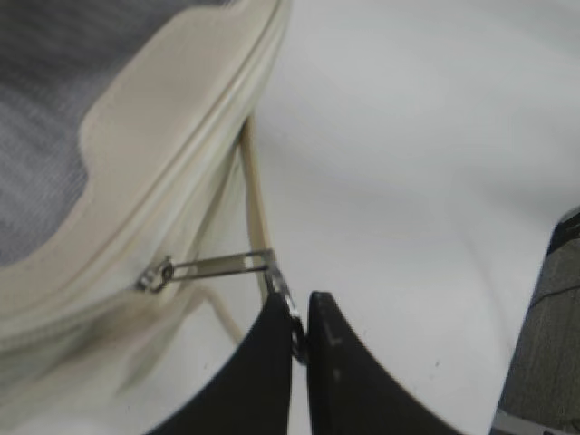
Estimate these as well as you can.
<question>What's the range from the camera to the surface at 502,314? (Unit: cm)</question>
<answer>Close to 23.7 centimetres.</answer>
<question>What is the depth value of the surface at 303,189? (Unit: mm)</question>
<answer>The camera is 244 millimetres from the surface at 303,189.</answer>
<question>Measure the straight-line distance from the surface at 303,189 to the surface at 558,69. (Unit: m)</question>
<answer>The distance is about 0.212 metres.</answer>
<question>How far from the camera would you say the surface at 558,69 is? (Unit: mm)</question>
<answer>The camera is 314 millimetres from the surface at 558,69.</answer>
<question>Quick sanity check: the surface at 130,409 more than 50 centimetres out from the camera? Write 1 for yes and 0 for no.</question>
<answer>0</answer>
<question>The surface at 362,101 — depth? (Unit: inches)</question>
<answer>It's about 10.8 inches away.</answer>
